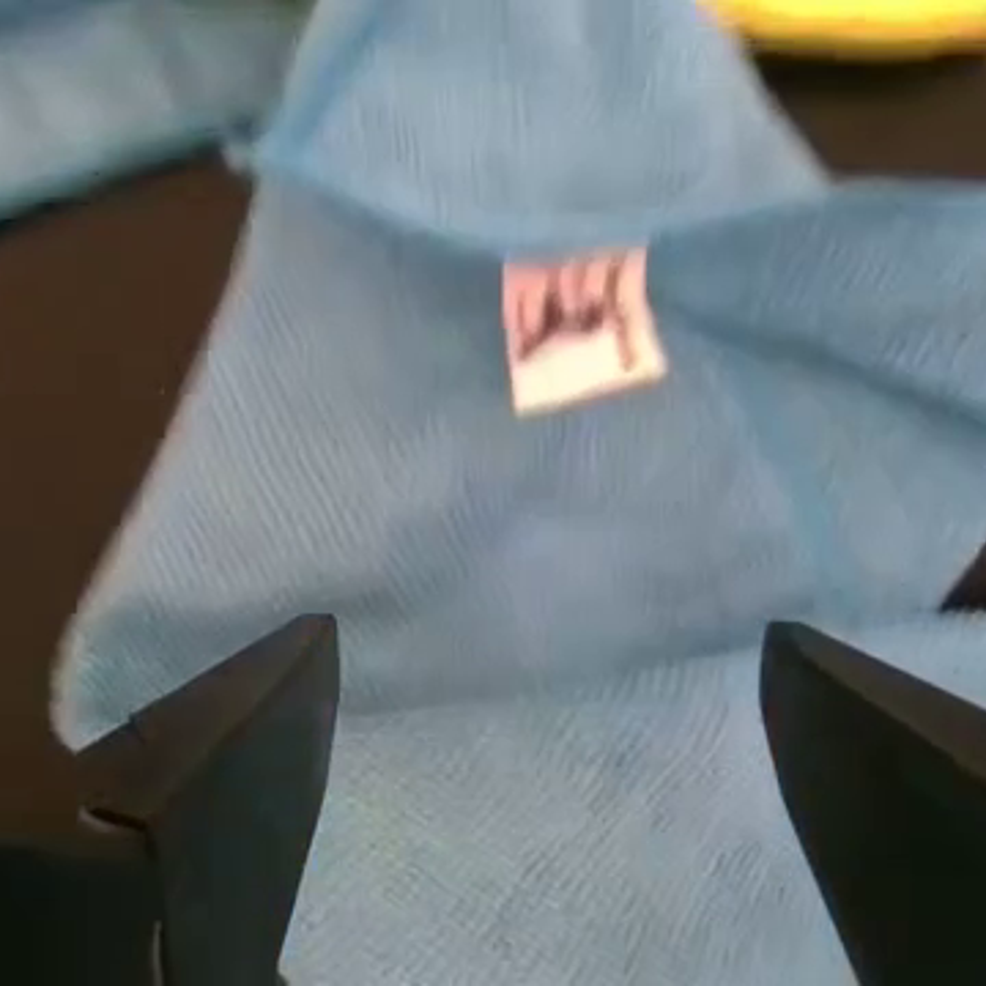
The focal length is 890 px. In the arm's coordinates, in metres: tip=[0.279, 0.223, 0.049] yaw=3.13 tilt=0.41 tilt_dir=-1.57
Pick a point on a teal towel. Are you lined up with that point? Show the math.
Teal towel: at (661, 521)
Spot straight below the gripper: (536, 615)
Error right in the image ~ 0.023 m
Error up in the image ~ 0.017 m
Image right, in the arm's axes = (cos(yaw), sin(yaw)) = (cos(3.13), sin(3.13)) = (-1.000, 0.012)
Image up, in the arm's axes = (-sin(yaw), cos(yaw)) = (-0.012, -1.000)
Move = error right * image right + error up * image up = 0.023 * (-1.000, 0.012) + 0.017 * (-0.012, -1.000) = (-0.023, -0.017) m
Goal = tip + move = (0.279, 0.223) + (-0.023, -0.017) = (0.256, 0.206) m
Distance to move = sqrt((-0.023)**2 + (-0.017)**2) = 0.029 m
Lined up (within 0.02 m)? 0.029 >= 0.02, so no
